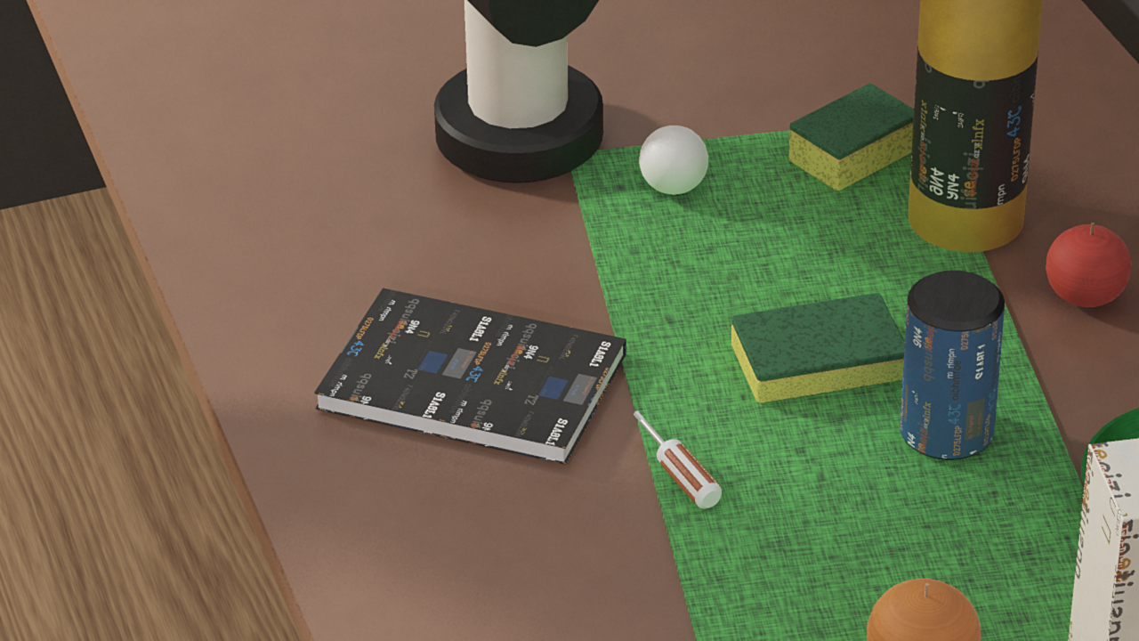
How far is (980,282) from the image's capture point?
2282mm

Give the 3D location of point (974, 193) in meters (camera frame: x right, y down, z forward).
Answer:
(0.301, -0.094, 2.479)

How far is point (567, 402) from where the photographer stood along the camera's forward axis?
2355 mm

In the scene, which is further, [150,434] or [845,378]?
[150,434]

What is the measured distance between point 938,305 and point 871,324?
14.4cm

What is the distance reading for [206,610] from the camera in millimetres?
3303

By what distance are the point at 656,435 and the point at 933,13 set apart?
1.217ft

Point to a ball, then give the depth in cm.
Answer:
(674, 159), 254.0 cm

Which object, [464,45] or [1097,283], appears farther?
[464,45]

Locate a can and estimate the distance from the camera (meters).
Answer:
[951, 364], 2.265 meters

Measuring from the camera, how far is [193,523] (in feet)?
11.171

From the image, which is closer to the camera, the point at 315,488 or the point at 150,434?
the point at 315,488

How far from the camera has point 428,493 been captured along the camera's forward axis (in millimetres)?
2308

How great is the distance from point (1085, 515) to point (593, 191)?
0.646 metres

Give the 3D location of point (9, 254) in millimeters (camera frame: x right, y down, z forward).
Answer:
(-634, -75, 3773)

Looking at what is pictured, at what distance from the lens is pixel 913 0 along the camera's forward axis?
9.169 feet

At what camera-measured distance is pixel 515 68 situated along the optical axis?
255.6cm

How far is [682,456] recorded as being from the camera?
2299mm

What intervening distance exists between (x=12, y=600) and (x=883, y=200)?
3.792 ft
